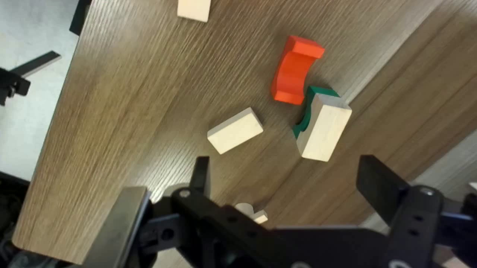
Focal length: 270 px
<question>What's the physical length of the pale rectangular block seen at column 235, row 131, in mm? A rough figure will do.</question>
<answer>62 mm</answer>
<question>What gripper opening do I need for the pale rectangular block seen at column 235, row 131, in mm? A rough figure will do.</question>
<answer>32 mm</answer>
<question>What's the distance from my viewpoint to the red-orange curved block seen at column 292, row 74, in mm? A rough figure will do.</question>
<answer>284 mm</answer>
